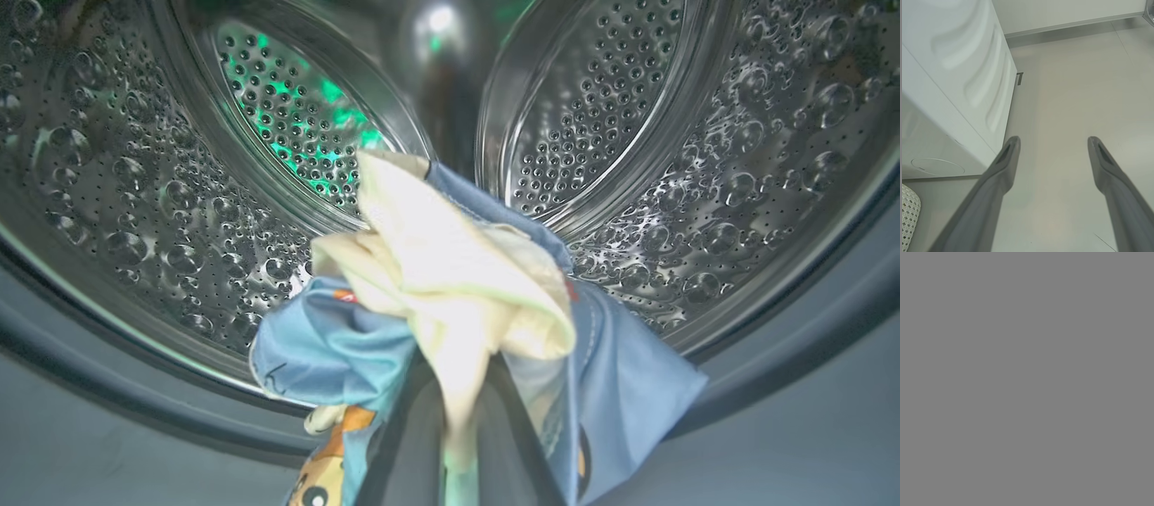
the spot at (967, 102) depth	36.7 cm
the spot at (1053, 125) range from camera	54.4 cm
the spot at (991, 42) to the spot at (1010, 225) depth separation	13.2 cm
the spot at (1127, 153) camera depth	41.0 cm
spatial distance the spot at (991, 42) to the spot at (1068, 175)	43.0 cm
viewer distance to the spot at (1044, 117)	57.8 cm
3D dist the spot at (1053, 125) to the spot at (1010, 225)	30.4 cm
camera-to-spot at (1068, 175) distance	42.2 cm
